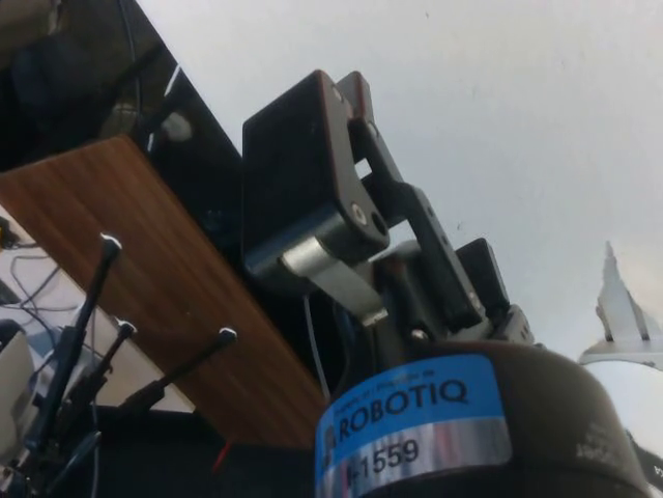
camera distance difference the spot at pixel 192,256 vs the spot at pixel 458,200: 32.2 centimeters
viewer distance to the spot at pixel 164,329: 122.7 centimeters
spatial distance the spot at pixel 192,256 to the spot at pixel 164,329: 27.0 centimeters
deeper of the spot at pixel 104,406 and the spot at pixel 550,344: The spot at pixel 104,406
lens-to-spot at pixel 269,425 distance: 135.6 centimeters
